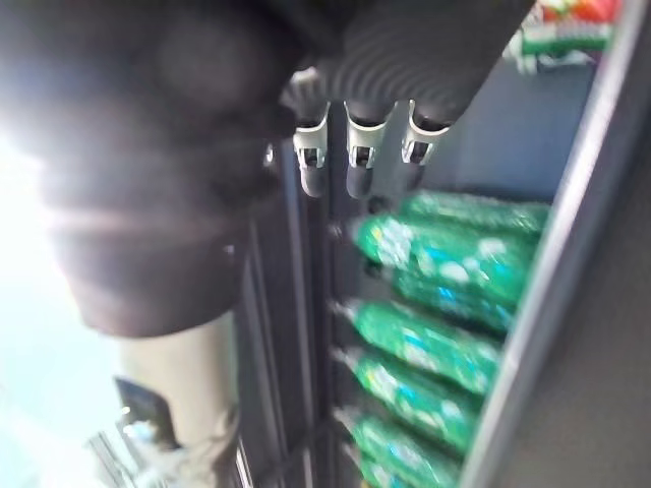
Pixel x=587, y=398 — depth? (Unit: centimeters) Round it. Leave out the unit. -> 21
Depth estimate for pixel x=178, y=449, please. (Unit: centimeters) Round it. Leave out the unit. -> 8
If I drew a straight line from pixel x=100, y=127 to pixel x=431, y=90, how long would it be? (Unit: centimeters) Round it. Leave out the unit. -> 7
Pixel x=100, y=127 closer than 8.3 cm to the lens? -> yep
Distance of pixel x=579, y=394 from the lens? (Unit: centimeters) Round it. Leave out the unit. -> 21
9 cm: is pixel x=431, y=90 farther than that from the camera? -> nope
